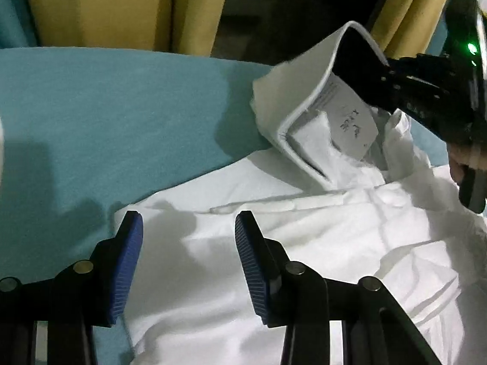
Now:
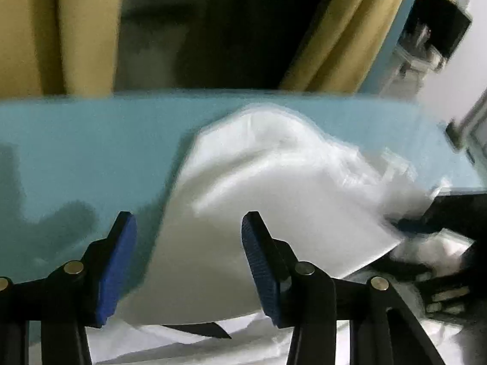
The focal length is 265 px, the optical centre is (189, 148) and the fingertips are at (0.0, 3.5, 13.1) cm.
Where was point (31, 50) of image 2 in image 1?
[153, 18]
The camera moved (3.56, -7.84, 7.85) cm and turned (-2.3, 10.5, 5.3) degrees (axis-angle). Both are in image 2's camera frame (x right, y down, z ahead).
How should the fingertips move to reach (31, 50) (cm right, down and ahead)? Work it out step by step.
In image 1: (153, 18)
Lens distortion: too large to triangulate
Depth by eye ≈ 21.5 cm
Right of the camera ≈ -15.6 cm
Down from the camera ≈ -9.7 cm
From the fingertips = (right, down, depth) - fingertips = (-15.6, -9.7, 21.5) - (0.0, 3.5, 13.1) = (-15.6, -13.2, 8.4) cm
Would closing now pinch that exact spot? no
